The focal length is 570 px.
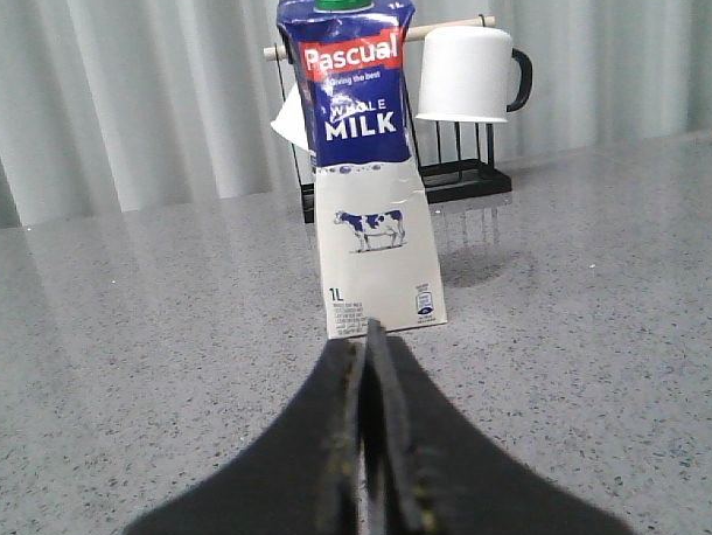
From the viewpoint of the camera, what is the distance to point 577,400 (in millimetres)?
273

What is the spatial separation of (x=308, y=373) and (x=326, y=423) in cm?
25.0

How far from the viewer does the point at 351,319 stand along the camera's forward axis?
347 mm

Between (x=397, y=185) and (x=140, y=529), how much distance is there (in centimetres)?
27.0

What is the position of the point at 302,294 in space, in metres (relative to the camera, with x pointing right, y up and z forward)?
(-0.040, -0.020, 0.430)

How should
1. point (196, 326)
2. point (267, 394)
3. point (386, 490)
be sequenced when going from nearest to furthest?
point (386, 490) < point (267, 394) < point (196, 326)

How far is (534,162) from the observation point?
743mm

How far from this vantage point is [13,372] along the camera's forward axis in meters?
0.38

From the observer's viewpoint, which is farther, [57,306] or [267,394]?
[57,306]

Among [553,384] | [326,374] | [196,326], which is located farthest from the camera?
[196,326]

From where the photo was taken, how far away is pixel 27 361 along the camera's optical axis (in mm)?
387

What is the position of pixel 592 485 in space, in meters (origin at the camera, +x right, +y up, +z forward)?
(0.090, -0.083, 0.225)

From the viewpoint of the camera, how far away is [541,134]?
77.3cm

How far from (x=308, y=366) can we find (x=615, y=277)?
0.22 metres

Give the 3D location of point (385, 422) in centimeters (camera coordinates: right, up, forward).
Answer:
(0.4, -2.1, 7.9)

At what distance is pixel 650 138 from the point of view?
0.78 meters

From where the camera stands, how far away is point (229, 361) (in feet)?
1.15

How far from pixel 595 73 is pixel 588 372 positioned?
0.57m

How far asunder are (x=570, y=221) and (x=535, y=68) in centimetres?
32.4

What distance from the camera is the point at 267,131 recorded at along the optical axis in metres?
0.76

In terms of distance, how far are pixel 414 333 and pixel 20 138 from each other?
1.988ft

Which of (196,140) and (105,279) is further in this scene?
(196,140)
